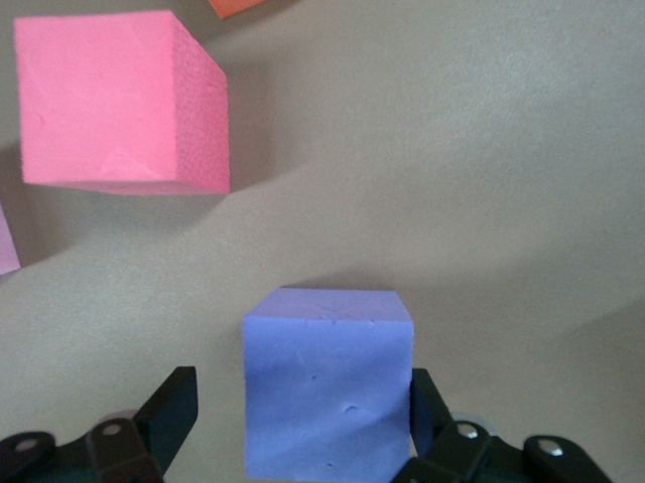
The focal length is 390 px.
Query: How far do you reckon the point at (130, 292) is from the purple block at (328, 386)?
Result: Estimated: 5.0 inches.
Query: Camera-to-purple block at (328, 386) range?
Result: Around 5.3 inches.
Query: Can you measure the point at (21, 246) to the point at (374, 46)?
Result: I get 8.3 inches.
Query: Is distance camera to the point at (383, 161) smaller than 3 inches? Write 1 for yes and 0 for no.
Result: 0
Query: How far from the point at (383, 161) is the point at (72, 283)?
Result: I get 6.9 inches.
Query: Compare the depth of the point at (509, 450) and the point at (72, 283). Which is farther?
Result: It's the point at (72, 283).
